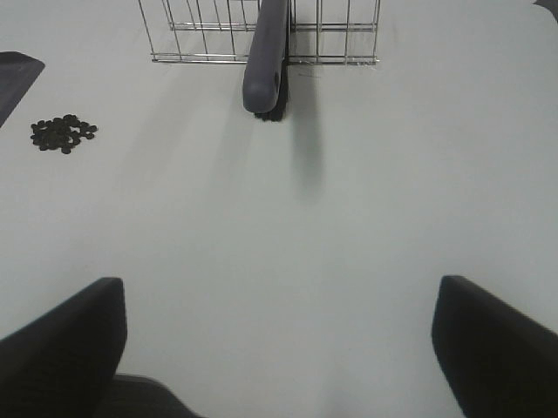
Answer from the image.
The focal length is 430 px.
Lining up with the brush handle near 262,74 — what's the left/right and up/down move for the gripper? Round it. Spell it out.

Left: one centimetre, then up: four centimetres.

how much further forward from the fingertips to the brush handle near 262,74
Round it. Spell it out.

Twenty-five centimetres.

